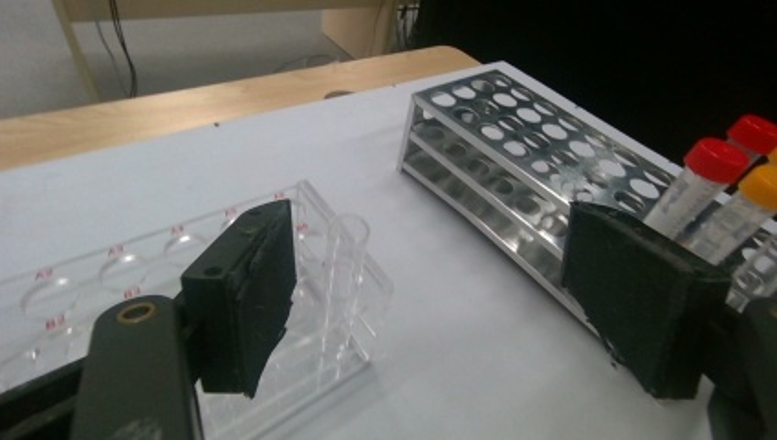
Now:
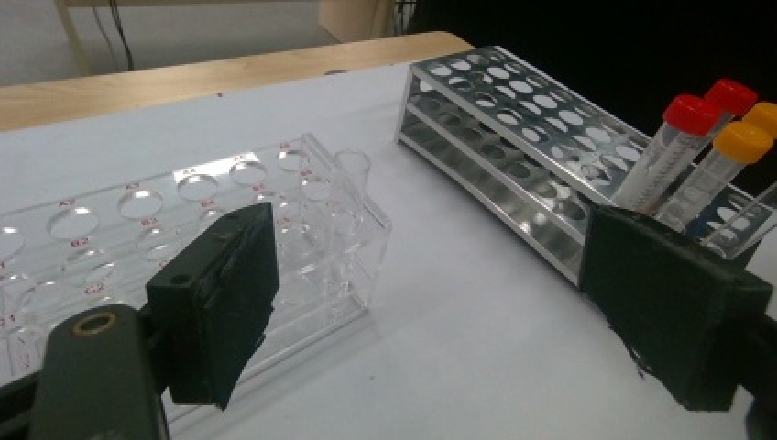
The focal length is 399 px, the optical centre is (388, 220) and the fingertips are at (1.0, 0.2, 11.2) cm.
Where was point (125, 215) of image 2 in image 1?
[107, 284]
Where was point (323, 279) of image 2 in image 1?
[325, 337]
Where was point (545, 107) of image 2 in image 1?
[554, 138]
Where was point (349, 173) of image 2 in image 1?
[348, 231]
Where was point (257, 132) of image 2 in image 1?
[254, 166]
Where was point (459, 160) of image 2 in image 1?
[462, 189]
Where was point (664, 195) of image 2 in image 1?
[685, 233]
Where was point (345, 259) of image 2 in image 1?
[346, 317]
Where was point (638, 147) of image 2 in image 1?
[654, 180]
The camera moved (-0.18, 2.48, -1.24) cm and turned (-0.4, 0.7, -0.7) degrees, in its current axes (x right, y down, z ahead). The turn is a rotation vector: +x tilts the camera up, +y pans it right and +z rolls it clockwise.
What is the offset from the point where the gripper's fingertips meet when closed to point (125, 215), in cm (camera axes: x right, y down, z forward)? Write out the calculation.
Same point in image 1: (107, 284)
Lens distortion: small
Without the rotation = (107, 284) rotated by (0.4, -0.7, 0.7) degrees = (99, 278)
Parallax in y = 278 - 215 = 63 px
Pixels from centre = 278 - 220 = 58 px
Depth = (focal length * move down - pixels from centre * move ahead) / parallax = (399 * 2.48 - 58 * (-1.24)) / 63 = (989.52 - (-71.92)) / 63 = 1061.44 / 63 = 16.8 cm
Right of the camera = (x - centre x) * depth / focal length = (125 - 388) * 16.8 / 399 = -11.1 cm
Down from the camera = (y - centre y) * depth / focal length = (215 - 220) * 16.8 / 399 = -0.2 cm
Offset = (right, down, depth) - fingertips = (-11.1, -0.2, 16.8) - (1.0, 0.2, 11.2) = (-12.1, -0.4, 5.6) cm
Between the fingers? no
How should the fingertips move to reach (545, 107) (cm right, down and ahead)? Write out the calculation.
Same point in image 1: (554, 138)
Lens distortion: small
Without the rotation = (554, 138) rotated by (0.4, -0.7, 0.7) degrees = (550, 138)
Parallax in y = 138 - 107 = 31 px
Pixels from centre = 138 - 220 = -82 px
Depth = (focal length * move down - pixels from centre * move ahead) / parallax = (399 * 2.48 - (-82) * (-1.24)) / 31 = (989.52 - 101.68) / 31 = 887.84 / 31 = 28.6 cm
Right of the camera = (x - centre x) * depth / focal length = (545 - 388) * 28.6 / 399 = 11.3 cm
Down from the camera = (y - centre y) * depth / focal length = (107 - 220) * 28.6 / 399 = -8.1 cm
Offset = (right, down, depth) - fingertips = (11.3, -8.1, 28.6) - (1.0, 0.2, 11.2) = (10.3, -8.3, 17.4) cm
Between the fingers? no
